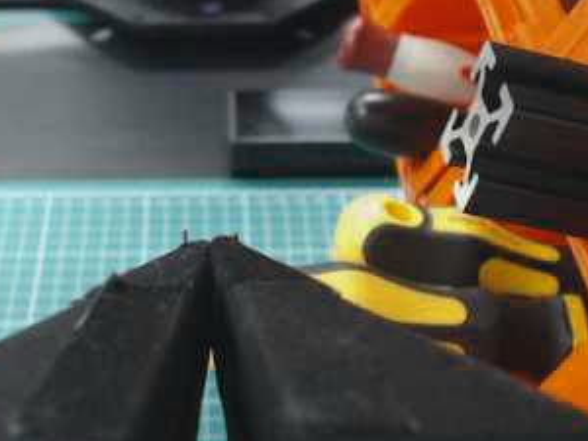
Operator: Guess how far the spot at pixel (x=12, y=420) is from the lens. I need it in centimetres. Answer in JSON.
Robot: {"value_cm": 8.4}
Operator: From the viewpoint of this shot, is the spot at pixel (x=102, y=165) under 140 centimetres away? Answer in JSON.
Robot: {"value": true}
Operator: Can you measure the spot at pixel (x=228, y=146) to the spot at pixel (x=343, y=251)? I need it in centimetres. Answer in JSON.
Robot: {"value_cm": 31.2}
